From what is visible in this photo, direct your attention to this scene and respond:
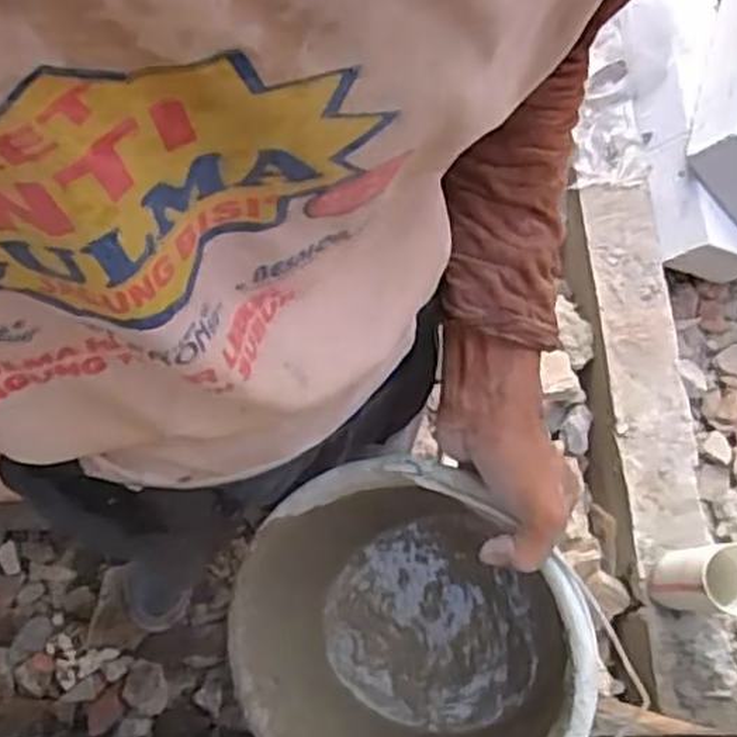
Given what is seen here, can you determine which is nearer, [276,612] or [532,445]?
[532,445]

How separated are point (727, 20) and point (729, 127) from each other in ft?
0.945

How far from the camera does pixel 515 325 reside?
19.30 inches

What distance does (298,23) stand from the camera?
24.0cm

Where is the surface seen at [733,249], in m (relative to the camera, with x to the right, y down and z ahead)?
(0.655, -0.213, 1.573)

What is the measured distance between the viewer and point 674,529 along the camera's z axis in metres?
1.415

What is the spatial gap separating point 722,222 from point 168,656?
3.988ft

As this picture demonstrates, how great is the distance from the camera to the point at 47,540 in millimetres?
1443

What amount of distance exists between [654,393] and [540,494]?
1.083 m

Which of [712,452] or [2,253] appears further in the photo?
[712,452]

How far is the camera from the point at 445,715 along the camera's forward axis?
2.130 feet

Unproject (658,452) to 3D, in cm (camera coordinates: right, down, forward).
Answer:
(48.6, 14.1, 145.3)

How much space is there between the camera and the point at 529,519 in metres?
0.494

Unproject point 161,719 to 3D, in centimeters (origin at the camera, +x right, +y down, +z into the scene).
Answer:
(-33.7, 57.0, 136.5)

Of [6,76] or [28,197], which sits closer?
[6,76]

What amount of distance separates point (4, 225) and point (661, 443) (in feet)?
4.427

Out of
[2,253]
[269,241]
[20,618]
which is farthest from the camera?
[20,618]

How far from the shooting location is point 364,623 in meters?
0.665

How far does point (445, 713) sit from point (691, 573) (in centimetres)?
68.8

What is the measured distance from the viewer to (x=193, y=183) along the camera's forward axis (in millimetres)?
292

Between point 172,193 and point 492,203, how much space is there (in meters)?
0.244

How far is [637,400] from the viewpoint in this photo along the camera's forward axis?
1.488 m

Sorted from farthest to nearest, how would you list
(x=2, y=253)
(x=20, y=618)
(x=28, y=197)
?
(x=20, y=618) > (x=2, y=253) > (x=28, y=197)
